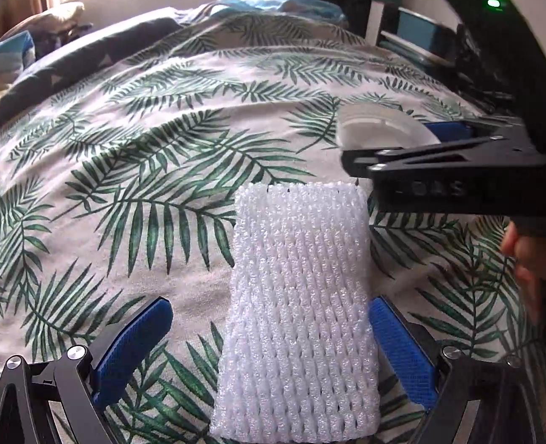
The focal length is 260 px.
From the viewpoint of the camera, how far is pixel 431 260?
137mm

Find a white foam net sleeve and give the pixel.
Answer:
[300,312]

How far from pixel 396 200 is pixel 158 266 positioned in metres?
0.129

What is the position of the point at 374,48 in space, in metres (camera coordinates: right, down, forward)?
(0.237, -0.399, 0.467)

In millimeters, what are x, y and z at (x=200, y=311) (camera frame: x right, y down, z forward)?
(-36, 45, 121)

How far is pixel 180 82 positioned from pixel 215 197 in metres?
0.242

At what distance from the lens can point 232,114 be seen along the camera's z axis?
0.238 meters

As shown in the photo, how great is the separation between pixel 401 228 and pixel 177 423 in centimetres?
16.6

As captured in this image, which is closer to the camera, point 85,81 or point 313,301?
point 313,301

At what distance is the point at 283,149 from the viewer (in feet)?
0.664

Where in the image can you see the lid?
(383, 126)

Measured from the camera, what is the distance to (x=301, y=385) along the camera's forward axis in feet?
0.297

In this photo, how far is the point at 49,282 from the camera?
0.123 metres

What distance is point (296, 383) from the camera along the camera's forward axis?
0.299 feet

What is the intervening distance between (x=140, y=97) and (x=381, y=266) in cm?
34.4

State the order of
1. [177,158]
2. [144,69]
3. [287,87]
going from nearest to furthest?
[177,158] → [287,87] → [144,69]

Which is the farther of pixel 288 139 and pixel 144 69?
pixel 144 69

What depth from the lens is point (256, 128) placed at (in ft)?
0.728

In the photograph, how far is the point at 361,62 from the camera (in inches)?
15.01

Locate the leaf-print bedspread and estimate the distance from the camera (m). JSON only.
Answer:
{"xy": [118, 190], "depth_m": 0.174}
